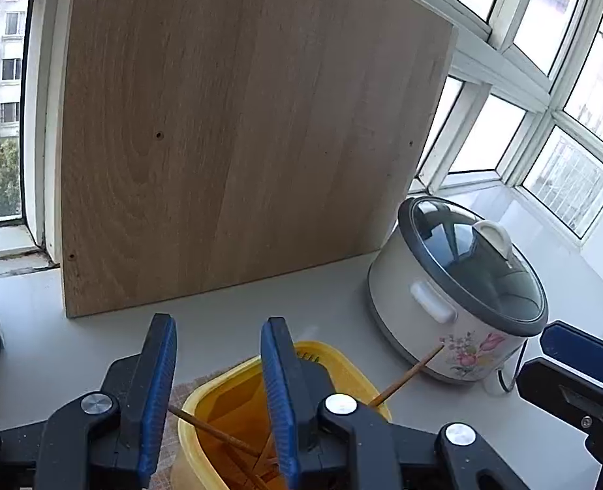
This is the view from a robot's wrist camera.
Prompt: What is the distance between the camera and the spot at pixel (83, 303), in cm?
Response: I'd estimate 38.0 centimeters.

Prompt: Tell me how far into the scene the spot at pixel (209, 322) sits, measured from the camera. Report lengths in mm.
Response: Depth: 461 millimeters.

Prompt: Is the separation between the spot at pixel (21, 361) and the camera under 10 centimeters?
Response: No

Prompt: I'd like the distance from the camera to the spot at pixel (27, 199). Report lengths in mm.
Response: About 389 millimeters from the camera.

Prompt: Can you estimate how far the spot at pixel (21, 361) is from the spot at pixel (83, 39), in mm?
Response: Straight line: 309 millimeters.

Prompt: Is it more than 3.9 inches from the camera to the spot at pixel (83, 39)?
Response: Yes

